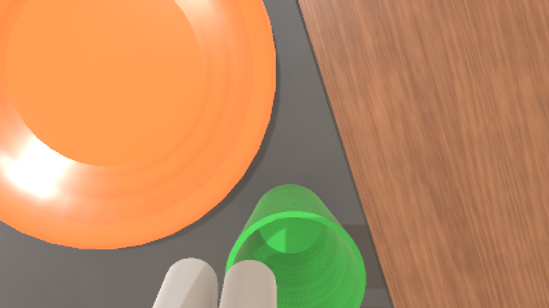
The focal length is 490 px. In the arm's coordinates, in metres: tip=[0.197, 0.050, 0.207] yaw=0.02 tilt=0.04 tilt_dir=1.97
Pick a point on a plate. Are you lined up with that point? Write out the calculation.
Plate: pixel (92, 64)
Going straight down, the gripper lands at: (253, 146)
Error right in the image ≈ -0.103 m
Error up in the image ≈ 0.045 m
Image right, in the arm's axes = (cos(yaw), sin(yaw)) = (cos(0.02), sin(0.02)) = (1.000, 0.020)
Image up, in the arm's axes = (-sin(yaw), cos(yaw)) = (-0.020, 1.000)
Move = error right × image right + error up × image up = -0.103 × (1.000, 0.020) + 0.045 × (-0.020, 1.000) = (-0.104, 0.043) m
Goal = tip + move = (0.197, 0.050) + (-0.104, 0.043) = (0.093, 0.093) m
Length of the move = √((-0.104)² + 0.043²) = 0.113 m
Lined up (within 0.02 m)? 0.113 ≥ 0.02, so no
